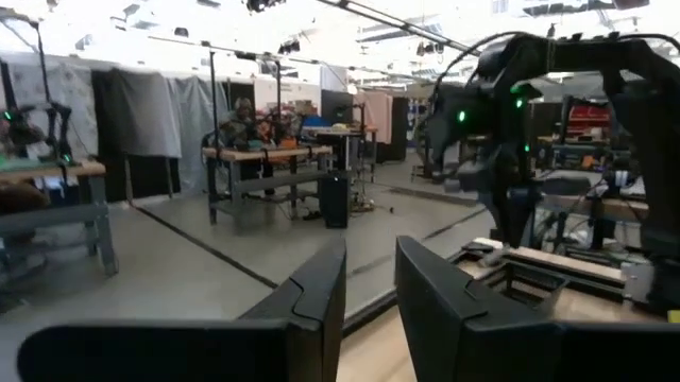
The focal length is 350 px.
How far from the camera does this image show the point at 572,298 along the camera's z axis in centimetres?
64.9

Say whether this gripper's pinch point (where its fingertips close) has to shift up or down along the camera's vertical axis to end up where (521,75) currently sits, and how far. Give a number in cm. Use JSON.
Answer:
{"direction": "up", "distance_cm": 16.6}

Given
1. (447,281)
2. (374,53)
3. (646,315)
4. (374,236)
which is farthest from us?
(374,53)

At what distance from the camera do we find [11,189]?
246.6 centimetres

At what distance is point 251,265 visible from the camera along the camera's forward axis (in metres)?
2.968

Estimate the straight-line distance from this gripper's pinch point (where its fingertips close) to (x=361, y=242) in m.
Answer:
3.433

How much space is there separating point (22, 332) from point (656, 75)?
2.950 m

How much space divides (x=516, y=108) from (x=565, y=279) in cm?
36.1

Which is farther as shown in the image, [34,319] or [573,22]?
[573,22]

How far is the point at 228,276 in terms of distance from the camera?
9.054 ft

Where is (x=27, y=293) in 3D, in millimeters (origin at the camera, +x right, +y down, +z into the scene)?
(-2275, 720, 2455)

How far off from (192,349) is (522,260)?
89.3 cm

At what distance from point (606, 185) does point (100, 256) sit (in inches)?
149.08

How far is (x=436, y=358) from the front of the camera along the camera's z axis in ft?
0.230

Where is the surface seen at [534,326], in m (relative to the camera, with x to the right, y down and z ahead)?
(0.023, 0.016, 0.041)

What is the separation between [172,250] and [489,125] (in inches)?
135.24

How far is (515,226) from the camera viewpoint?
1.535 ft

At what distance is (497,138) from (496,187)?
6.4cm

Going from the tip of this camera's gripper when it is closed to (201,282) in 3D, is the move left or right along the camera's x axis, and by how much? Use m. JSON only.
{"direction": "left", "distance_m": 1.102}

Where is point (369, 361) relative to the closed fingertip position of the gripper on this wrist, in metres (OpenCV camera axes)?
(0.027, 0.214, 0.367)

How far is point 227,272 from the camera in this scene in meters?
2.849

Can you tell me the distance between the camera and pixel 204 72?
17.129ft

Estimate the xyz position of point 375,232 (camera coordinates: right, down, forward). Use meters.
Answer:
(0.369, 0.432, 3.810)

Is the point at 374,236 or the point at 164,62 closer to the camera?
the point at 374,236

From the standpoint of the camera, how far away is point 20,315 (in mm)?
2182

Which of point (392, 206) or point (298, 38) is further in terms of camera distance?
point (298, 38)

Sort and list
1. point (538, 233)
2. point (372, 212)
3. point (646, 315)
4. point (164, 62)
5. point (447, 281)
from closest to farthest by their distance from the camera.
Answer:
point (447, 281) < point (646, 315) < point (538, 233) < point (372, 212) < point (164, 62)
